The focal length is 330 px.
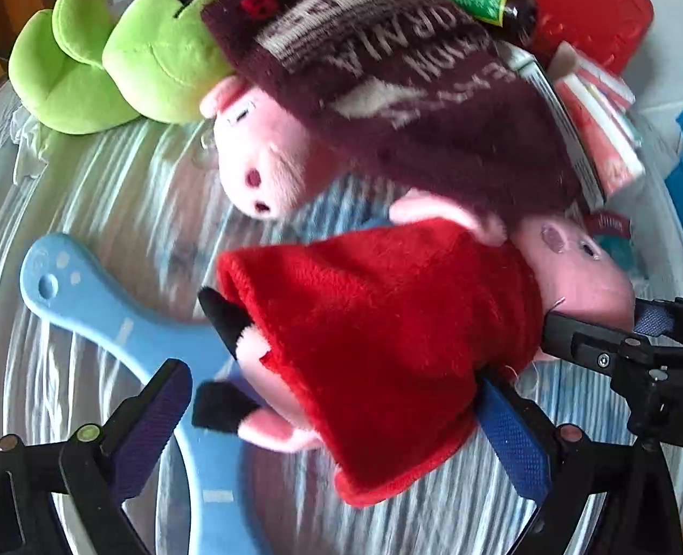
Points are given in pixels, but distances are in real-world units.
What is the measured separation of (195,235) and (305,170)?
82 mm

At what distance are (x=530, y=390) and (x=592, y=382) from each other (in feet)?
0.220

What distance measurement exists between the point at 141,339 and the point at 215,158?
0.123 m

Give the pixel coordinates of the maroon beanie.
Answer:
(412, 81)

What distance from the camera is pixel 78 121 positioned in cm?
15.3

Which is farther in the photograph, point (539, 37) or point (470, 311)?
point (539, 37)

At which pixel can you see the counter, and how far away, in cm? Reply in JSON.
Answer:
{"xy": [56, 205], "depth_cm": 16.3}

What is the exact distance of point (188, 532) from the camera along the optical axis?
0.114 meters

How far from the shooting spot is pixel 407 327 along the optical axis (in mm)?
94

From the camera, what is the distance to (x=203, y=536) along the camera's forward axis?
0.110m

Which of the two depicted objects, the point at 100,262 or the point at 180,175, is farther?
the point at 180,175

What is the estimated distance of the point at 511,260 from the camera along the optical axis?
4.44 inches

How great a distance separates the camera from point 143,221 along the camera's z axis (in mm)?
171

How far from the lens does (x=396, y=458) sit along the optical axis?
0.087 meters

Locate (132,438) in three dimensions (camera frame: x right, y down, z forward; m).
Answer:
(-0.051, 0.041, 0.063)

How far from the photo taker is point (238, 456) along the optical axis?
0.131m

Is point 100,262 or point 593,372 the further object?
point 593,372

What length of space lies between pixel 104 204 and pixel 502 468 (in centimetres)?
29.3

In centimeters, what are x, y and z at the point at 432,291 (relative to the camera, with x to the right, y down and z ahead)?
(2.8, 0.4, 9.8)
